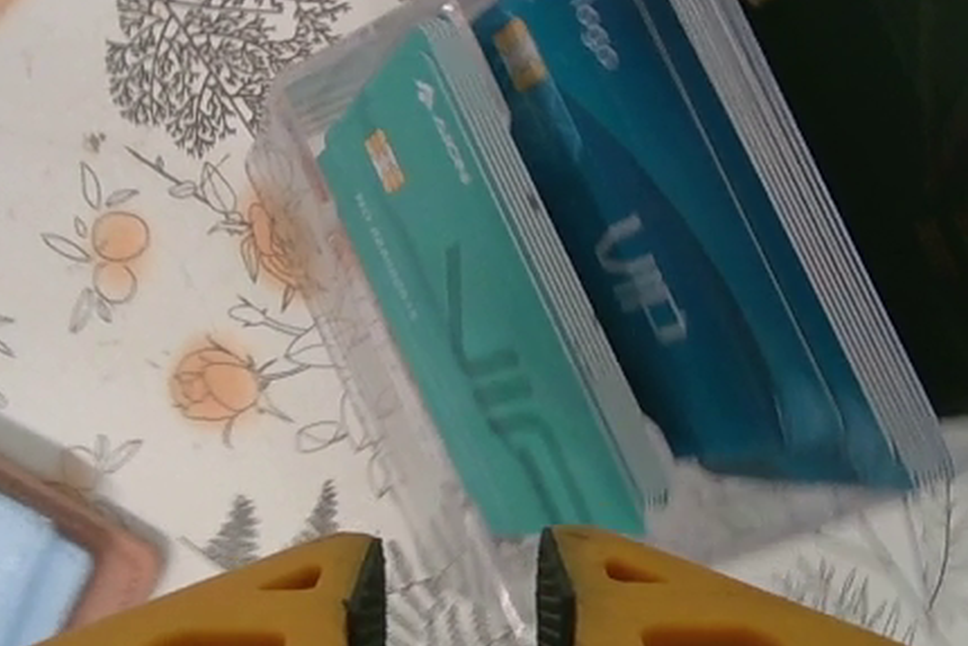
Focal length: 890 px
(1) How far is the card holder at x=581, y=507 from my fingertips? (Unit: cm) No need to be exact. Spell it out.
Solution: Six centimetres
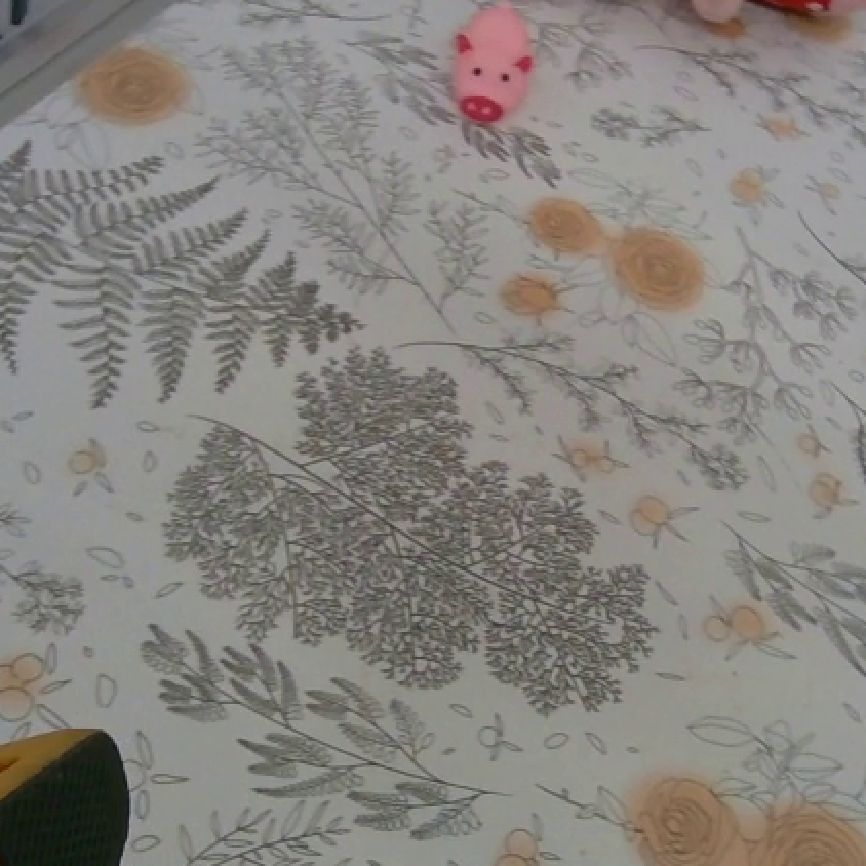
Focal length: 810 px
(2) How far is the small pink pig from my fingertips? (Unit: cm) No need to be exact. Spell it out.
Solution: Thirty centimetres
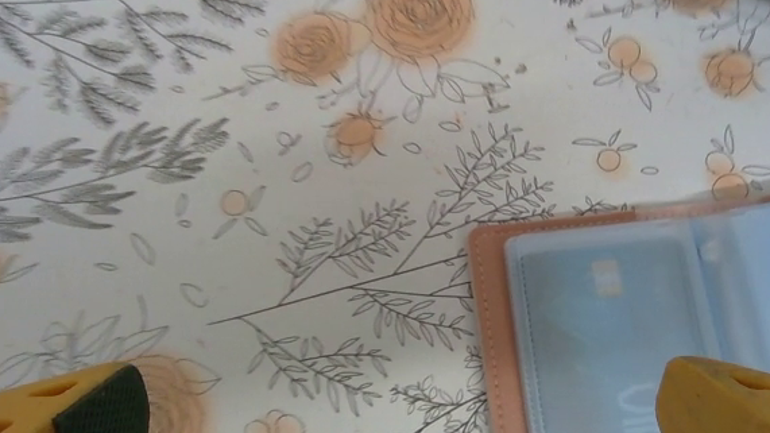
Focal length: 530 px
(3) How far is the pocket at x=611, y=325 from my fingertips? (Unit: cm) No need to be exact. Spell it out.
Solution: Ten centimetres
